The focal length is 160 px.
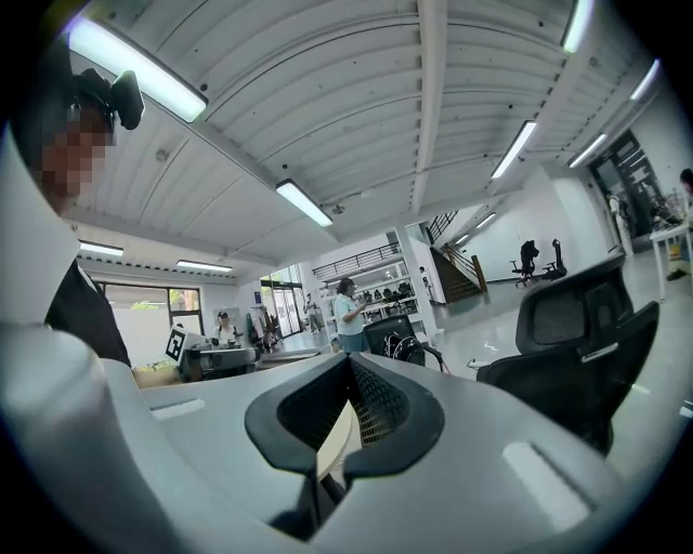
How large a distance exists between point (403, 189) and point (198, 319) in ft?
19.280

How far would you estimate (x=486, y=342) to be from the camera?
1.979m

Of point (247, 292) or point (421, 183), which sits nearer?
point (421, 183)

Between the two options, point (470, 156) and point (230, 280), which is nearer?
point (470, 156)

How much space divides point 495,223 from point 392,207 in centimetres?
345.8

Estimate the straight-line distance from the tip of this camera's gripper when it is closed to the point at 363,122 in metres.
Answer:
1.961

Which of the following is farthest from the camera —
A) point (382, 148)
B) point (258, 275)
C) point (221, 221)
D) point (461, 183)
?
point (258, 275)

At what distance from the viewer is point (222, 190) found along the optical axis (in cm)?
158.1

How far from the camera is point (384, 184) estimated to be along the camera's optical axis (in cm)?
231.9

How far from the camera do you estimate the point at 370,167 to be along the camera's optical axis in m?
1.955

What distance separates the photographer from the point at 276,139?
1.240 metres

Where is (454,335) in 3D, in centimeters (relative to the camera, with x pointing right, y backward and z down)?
(201.7, -267.8, 118.1)

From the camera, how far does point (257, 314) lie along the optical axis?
15.223 ft

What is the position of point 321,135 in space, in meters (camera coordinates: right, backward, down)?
(-0.265, -1.351, -1.386)

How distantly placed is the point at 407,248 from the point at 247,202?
3.042 m

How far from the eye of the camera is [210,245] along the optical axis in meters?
2.518

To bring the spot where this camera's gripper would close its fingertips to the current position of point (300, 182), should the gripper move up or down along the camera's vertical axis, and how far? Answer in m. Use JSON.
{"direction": "up", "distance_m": 1.242}

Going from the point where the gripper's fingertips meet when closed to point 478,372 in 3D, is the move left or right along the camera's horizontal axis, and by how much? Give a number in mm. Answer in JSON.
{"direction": "right", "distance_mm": 630}

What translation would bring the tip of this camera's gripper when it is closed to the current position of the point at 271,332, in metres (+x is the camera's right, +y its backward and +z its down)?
(-2.397, -4.636, 1.813)

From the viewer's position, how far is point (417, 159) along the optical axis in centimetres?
191.7

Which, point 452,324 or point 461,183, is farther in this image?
point 452,324

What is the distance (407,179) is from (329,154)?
55.02 inches

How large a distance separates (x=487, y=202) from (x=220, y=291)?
24.837 feet

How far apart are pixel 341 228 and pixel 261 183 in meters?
2.269

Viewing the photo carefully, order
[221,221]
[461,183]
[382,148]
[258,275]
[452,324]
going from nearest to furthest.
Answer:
1. [382,148]
2. [221,221]
3. [461,183]
4. [452,324]
5. [258,275]

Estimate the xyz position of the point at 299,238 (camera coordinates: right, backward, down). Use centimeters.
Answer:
(-104.7, -345.2, -76.5)

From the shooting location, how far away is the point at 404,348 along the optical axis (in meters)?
1.116
